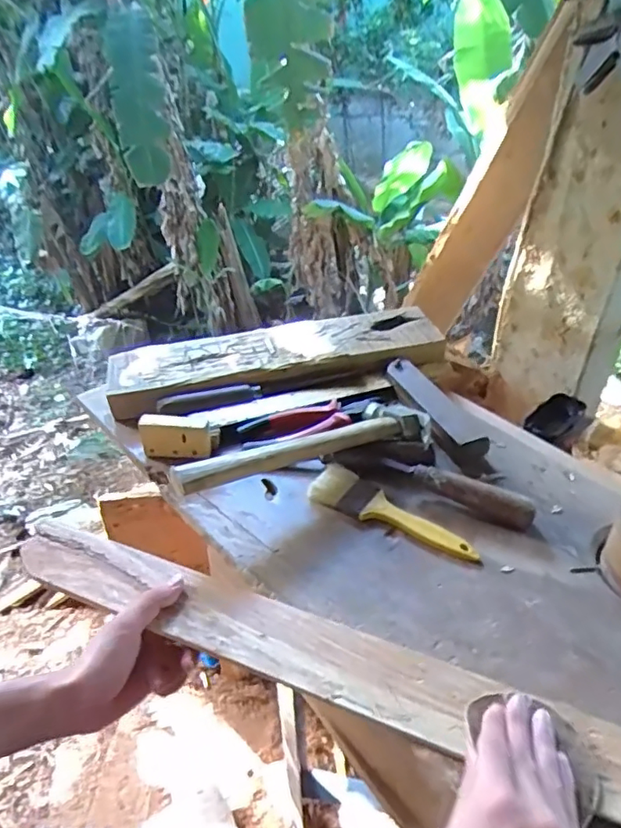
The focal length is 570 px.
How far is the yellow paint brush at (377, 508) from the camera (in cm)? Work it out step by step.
Opposite edges: (308, 491), (481, 559)
True size across the line of sight ≈ 18.9 cm
Size in pixels = √((481 - 308)² + (559 - 491)²) = 186 px
Depth = focal length × true size / size in pixels = 570 × 18.9 / 186 = 57.9 cm
